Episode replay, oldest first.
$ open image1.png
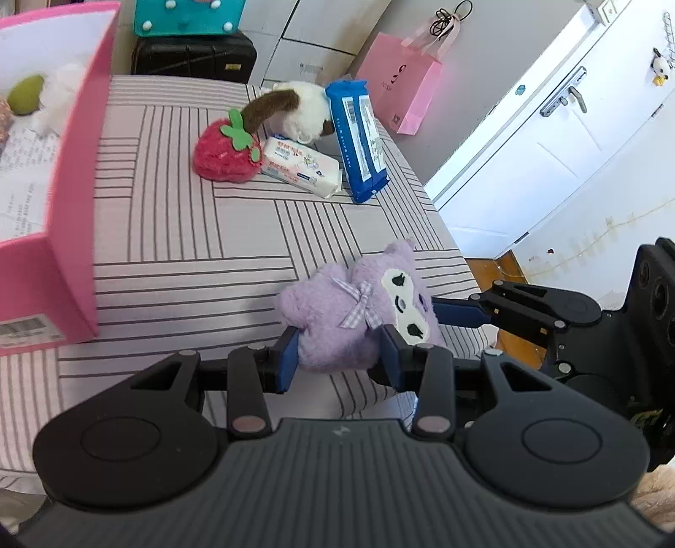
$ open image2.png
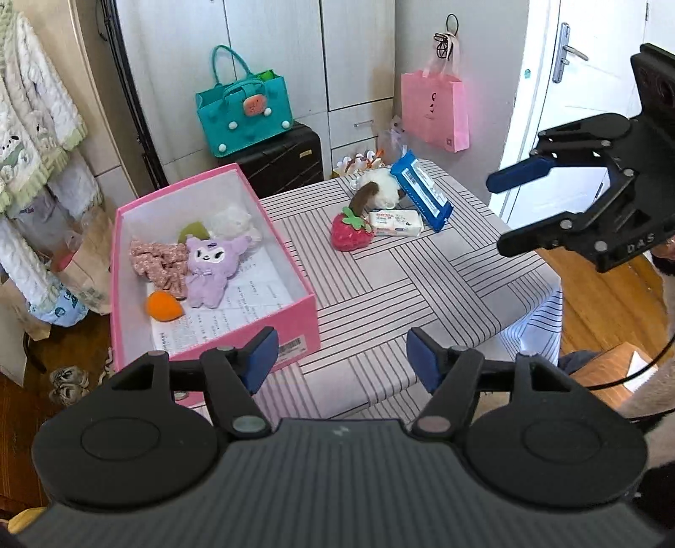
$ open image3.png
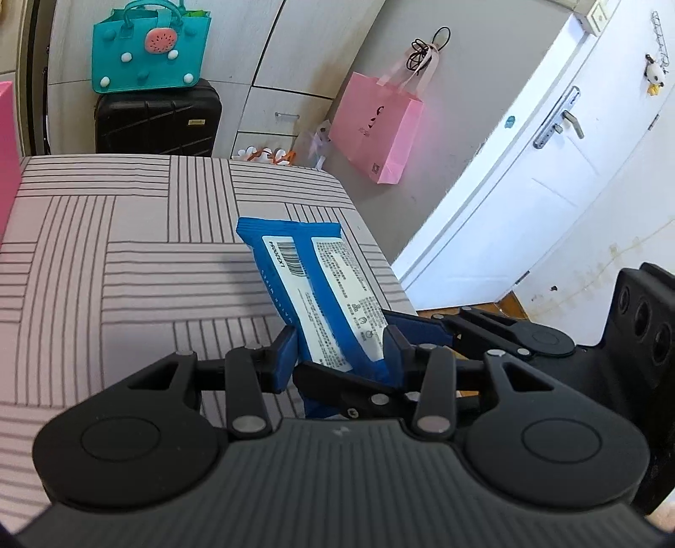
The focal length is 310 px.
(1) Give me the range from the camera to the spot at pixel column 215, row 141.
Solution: 102.6 centimeters
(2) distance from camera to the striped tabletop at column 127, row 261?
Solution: 20.6 centimeters
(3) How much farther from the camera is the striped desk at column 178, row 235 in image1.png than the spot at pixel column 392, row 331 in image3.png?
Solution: 6.7 centimeters
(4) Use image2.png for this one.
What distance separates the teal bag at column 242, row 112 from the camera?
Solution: 86.9 centimeters
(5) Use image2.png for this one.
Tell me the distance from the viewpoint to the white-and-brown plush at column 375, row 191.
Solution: 46.5 centimeters
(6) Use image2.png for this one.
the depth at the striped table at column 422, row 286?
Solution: 41.6 centimeters
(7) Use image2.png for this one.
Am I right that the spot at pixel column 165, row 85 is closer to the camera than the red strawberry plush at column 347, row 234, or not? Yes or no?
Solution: no
